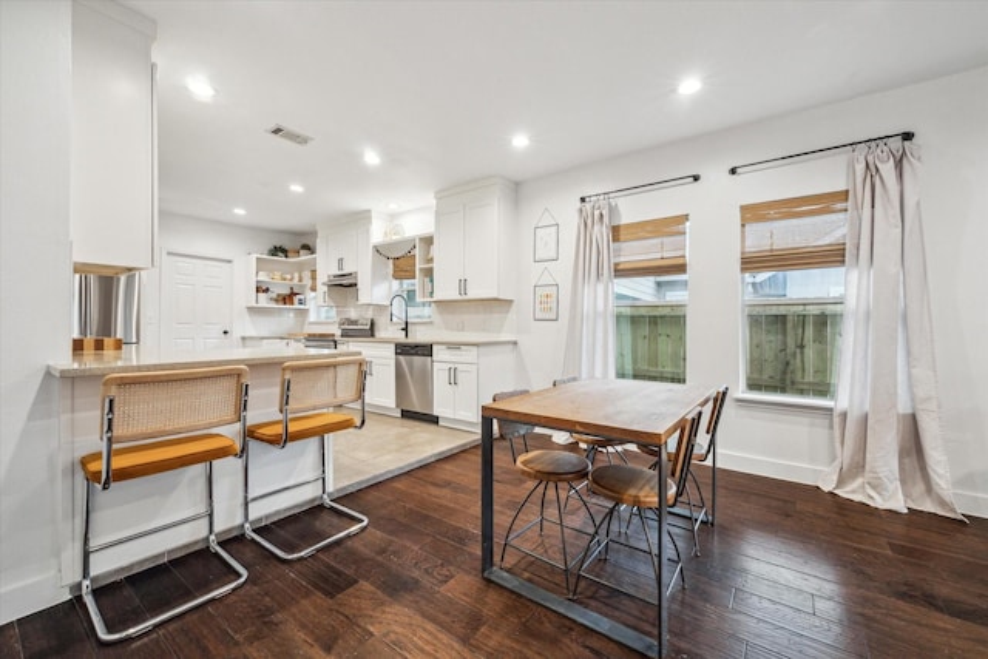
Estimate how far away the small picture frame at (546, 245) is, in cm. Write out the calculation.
Edge pixels: (546, 224), (546, 262)
Real size: about 39.2 cm
Size in pixels = 262 - 224 = 38 px
Focal length: about 420 px
Depth = focal length * real size / size in pixels = 420 * 39.2 / 38 = 433.3 cm
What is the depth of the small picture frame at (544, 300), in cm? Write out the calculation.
Edge pixels: (546, 283), (546, 321)
Real size: about 39.2 cm
Size in pixels = 321 - 283 = 38 px
Depth = focal length * real size / size in pixels = 420 * 39.2 / 38 = 433.3 cm
